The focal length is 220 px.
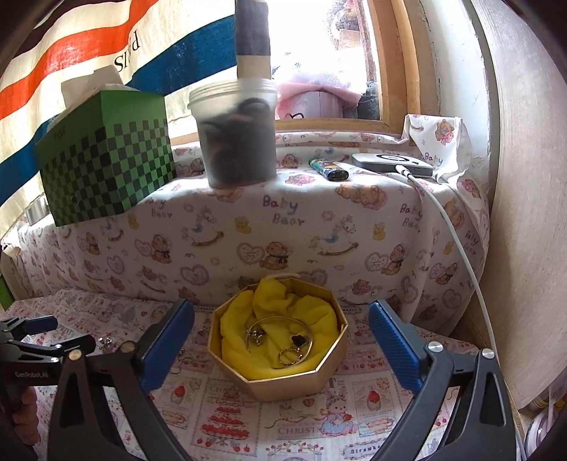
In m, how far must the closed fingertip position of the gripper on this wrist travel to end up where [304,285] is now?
0.09

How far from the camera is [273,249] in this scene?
8.38 inches

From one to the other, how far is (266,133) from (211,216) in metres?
0.10

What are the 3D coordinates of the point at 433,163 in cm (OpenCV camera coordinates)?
(19.8, -9.9, 22.2)

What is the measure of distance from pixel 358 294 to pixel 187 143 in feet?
1.03

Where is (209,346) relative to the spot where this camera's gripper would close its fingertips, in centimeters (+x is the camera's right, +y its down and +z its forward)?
(-6.0, 5.2, 2.7)

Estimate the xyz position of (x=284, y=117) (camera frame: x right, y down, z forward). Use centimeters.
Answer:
(0.5, -21.4, 34.0)

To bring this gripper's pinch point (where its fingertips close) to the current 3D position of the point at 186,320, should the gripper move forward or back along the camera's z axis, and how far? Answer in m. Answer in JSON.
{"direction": "back", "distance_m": 0.034}

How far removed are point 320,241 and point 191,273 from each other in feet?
0.48

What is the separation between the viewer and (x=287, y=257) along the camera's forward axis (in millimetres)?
217

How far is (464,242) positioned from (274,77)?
0.39 metres

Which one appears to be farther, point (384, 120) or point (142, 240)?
point (384, 120)

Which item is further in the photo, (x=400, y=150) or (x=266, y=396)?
(x=400, y=150)

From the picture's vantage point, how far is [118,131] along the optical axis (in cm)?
15.0

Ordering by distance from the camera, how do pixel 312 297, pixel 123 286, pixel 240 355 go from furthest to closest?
pixel 123 286
pixel 312 297
pixel 240 355

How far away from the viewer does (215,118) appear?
0.17m

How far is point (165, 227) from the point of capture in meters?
0.20

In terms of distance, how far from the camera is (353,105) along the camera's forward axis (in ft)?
1.09

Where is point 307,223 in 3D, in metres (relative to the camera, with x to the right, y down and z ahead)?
(0.022, -0.014, 0.190)

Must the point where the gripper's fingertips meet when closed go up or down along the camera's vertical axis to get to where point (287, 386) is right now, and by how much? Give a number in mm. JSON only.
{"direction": "down", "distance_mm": 69}

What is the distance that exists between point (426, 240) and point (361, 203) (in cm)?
8.0

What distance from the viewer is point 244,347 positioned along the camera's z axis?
17.3 centimetres

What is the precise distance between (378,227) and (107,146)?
0.27 m

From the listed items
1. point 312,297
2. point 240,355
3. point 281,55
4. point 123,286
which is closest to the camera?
point 240,355

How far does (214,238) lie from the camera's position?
0.692 feet

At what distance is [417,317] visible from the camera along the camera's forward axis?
25.9 cm

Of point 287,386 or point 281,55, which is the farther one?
point 281,55
